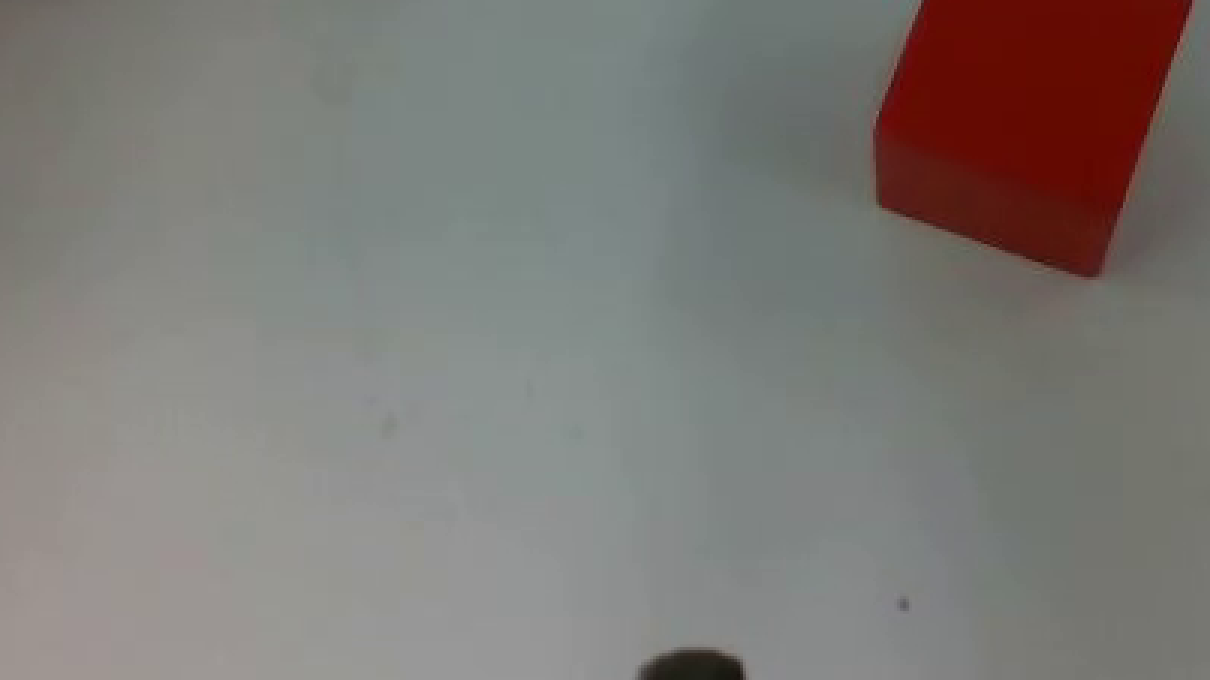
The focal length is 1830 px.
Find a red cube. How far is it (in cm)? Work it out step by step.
Pixel: (1030, 91)
Opposite edges: (901, 51), (1149, 136)
Size in pixels = √((1149 - 901)² + (136 - 51)²) = 262 px
Physical size ≈ 4.9 cm
Distance from the camera = focal length × physical size / size in pixels = 1830 × 4.9 / 262 = 34.2 cm
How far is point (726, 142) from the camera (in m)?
0.392
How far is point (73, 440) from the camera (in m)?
0.378
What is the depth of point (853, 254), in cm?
38.3
